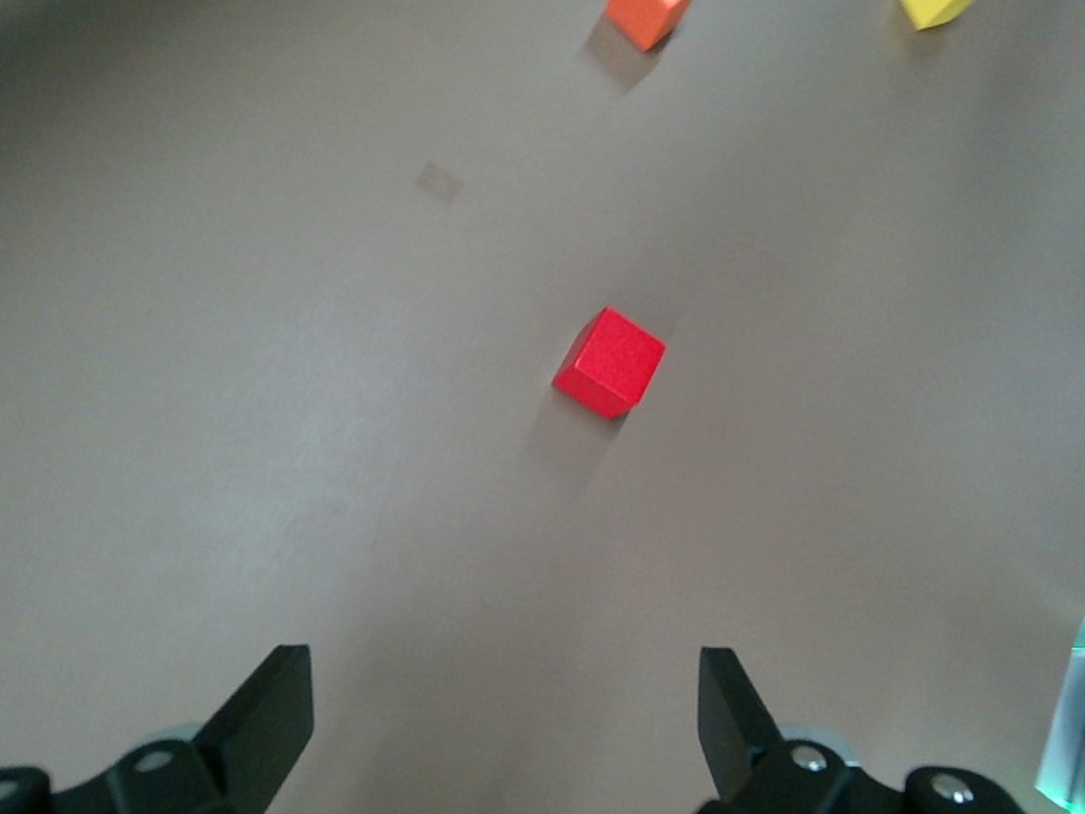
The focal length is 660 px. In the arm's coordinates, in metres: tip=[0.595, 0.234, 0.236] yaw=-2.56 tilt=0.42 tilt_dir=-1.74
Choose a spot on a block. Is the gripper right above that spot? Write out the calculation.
Block: pixel (607, 368)
Where the gripper would land: (415, 602)
Gap right in the image ≈ 0.113 m
Gap up in the image ≈ 0.141 m
Image right, in the arm's axes = (cos(yaw), sin(yaw)) = (cos(-2.56), sin(-2.56)) = (-0.836, -0.549)
Image up, in the arm's axes = (-sin(yaw), cos(yaw)) = (0.549, -0.836)
Move = gap right × image right + gap up × image up = 0.113 × (-0.836, -0.549) + 0.141 × (0.549, -0.836) = (-0.017, -0.180) m
New position = tip + move = (0.595, 0.234) + (-0.017, -0.180) = (0.578, 0.054) m
Length of the move = √((-0.017)² + (-0.180)²) = 0.181 m
Lined up (within 0.02 m)? 0.181 ≥ 0.02, so no
